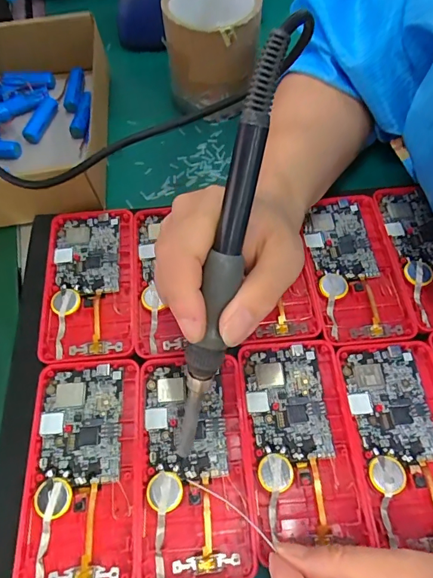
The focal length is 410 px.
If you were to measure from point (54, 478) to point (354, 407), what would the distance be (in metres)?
0.18

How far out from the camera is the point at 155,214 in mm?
324

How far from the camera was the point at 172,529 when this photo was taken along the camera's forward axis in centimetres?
22.4

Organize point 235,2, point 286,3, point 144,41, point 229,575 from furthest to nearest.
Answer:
point 286,3 > point 144,41 > point 235,2 > point 229,575

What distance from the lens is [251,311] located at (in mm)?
184

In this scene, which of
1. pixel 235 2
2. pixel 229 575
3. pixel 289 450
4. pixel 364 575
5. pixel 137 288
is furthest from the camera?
pixel 235 2

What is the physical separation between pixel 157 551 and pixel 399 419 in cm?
15.7

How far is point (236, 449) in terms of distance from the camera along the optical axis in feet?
0.81

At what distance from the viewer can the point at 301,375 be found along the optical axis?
26.1 cm

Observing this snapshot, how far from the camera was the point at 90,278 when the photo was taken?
29.7 cm

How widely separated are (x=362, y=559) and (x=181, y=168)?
12.23 inches

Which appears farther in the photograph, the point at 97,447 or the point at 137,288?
the point at 137,288

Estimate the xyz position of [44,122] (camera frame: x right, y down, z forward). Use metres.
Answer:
(-0.163, -0.157, 0.388)

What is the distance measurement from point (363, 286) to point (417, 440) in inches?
4.04

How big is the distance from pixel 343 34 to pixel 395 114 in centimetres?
6.7

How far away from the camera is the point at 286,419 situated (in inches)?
9.81

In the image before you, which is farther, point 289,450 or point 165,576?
point 289,450

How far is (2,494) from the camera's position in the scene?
0.24 m

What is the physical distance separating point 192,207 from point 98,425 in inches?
5.72

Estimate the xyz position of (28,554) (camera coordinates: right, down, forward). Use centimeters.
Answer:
(-9.9, 14.0, 21.7)

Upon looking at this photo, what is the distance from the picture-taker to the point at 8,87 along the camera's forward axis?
1.361ft

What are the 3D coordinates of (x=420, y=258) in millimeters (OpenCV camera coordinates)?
(149, -22, 300)

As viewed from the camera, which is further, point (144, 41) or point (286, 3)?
point (286, 3)
